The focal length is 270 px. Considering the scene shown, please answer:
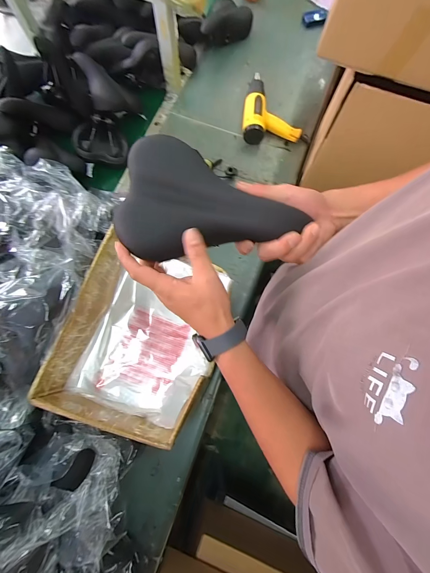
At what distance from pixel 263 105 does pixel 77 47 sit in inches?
25.65

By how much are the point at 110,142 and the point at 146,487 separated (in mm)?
981

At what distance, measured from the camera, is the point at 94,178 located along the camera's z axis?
84.7cm

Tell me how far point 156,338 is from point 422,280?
1.982 ft

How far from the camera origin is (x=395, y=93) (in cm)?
56.0

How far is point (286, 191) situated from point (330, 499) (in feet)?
1.106

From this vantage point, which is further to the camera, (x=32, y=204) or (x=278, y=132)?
(x=278, y=132)

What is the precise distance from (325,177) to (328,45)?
279 millimetres

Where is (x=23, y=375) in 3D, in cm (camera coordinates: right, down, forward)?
(-39.5, 18.4, 55.4)

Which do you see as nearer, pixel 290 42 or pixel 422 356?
pixel 422 356

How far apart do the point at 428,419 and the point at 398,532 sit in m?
0.074

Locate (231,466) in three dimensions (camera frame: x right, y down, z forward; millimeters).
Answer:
(80, 853, 1267)

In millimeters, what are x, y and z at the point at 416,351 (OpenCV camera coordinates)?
(131, 42, 174)

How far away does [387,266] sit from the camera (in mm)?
229

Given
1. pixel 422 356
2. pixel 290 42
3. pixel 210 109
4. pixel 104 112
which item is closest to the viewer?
pixel 422 356

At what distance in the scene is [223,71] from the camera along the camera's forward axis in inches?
38.40

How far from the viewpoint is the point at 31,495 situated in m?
0.537

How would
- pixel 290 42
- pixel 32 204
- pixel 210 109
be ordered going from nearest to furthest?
1. pixel 32 204
2. pixel 210 109
3. pixel 290 42

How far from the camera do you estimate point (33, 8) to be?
105.9 cm

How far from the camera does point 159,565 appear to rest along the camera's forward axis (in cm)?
62.7

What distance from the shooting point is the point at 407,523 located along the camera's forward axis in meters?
0.161

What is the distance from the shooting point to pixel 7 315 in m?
0.445

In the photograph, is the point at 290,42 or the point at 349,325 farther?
the point at 290,42
